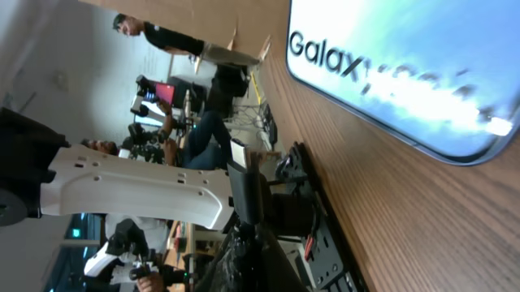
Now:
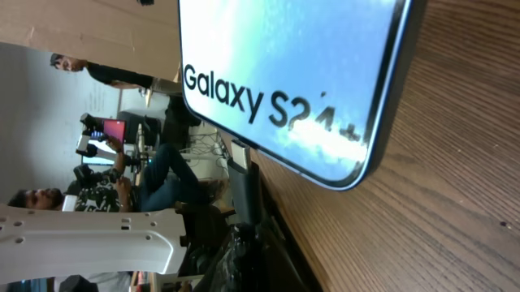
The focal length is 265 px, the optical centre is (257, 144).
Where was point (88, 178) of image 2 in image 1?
[140, 136]
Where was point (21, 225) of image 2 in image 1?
[98, 165]
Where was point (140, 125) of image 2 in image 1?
[187, 91]
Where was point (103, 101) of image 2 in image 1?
[156, 65]
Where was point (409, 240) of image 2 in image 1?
[468, 235]
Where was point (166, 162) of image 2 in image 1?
[210, 129]
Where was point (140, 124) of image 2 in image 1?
[187, 90]
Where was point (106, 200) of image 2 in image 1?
[154, 158]
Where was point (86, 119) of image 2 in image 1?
[141, 81]
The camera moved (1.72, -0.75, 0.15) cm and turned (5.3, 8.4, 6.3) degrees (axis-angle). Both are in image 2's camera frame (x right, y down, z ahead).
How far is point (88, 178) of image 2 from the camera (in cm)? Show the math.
In image 1: (140, 136)
Lens distortion: small
With the camera's turn undone = (140, 136) rotated by (-5.3, -8.4, -6.3) degrees = (91, 177)
Disparity in x = 91 - 88 = 3 px, too small to triangulate
Depth by eye: about 191.9 cm
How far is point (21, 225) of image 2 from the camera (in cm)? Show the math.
In image 1: (98, 165)
Lens distortion: small
With the camera's turn undone = (98, 165) rotated by (-5.3, -8.4, -6.3) degrees = (42, 216)
Disparity in x = 42 - 21 = 21 px
Pixels from centre = 42 - 257 = -215 px
Depth = (focal length * move right - pixels from centre * move ahead) / disparity = (265 * 1.72 - (-215) * 0.15) / 21 = (455.8 - (-32.25)) / 21 = 488.05 / 21 = 23.2 cm
